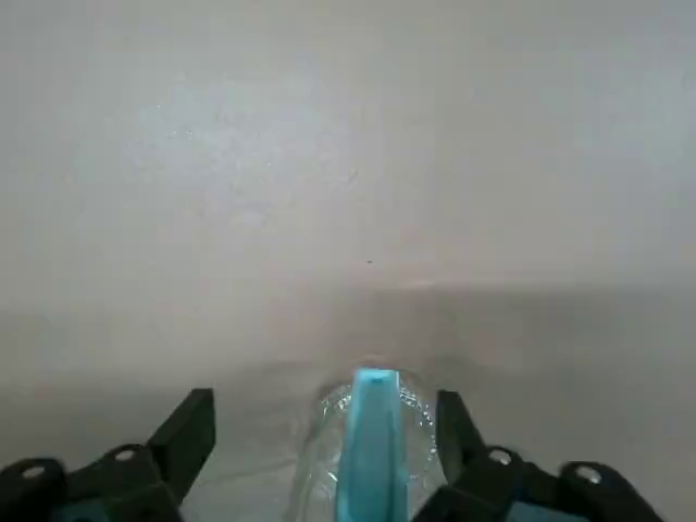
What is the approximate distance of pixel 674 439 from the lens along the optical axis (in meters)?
0.250

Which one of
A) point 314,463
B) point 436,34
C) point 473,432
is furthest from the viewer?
point 314,463

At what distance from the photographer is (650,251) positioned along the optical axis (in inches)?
9.46

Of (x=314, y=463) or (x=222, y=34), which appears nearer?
(x=222, y=34)

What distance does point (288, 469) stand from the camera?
27.0 cm

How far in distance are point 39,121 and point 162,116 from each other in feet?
0.262

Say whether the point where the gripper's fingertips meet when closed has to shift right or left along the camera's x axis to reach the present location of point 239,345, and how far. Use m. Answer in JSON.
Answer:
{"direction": "left", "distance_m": 0.061}

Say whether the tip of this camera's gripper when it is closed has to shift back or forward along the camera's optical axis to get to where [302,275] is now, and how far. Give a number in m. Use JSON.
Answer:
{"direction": "forward", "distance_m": 0.101}

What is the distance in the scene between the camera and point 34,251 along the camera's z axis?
10.59 inches

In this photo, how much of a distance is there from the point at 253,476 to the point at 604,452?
21.9 cm

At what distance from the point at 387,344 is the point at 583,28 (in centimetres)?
21.0

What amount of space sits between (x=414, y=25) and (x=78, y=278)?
0.258 meters

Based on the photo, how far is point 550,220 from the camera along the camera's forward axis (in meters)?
0.243

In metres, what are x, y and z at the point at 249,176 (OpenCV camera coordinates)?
(-0.060, -0.054, 0.254)

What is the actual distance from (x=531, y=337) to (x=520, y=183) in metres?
0.091

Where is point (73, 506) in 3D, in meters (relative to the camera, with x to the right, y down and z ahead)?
(-0.061, 0.053, 0.093)

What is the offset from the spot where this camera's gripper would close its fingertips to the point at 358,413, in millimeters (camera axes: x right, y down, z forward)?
(12, 7, 10)

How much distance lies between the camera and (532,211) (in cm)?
24.3

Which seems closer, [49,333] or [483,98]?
[483,98]

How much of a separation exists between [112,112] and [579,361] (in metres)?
0.320

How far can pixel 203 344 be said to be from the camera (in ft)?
0.874

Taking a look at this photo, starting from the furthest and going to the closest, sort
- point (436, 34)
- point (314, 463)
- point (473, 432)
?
point (314, 463), point (436, 34), point (473, 432)

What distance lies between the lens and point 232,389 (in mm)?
268

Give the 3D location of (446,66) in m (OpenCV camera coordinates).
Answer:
(0.055, -0.114, 0.239)

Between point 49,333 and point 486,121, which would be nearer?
point 486,121

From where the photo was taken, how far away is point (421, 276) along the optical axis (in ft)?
0.827

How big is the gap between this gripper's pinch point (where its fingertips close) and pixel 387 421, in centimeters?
2.5
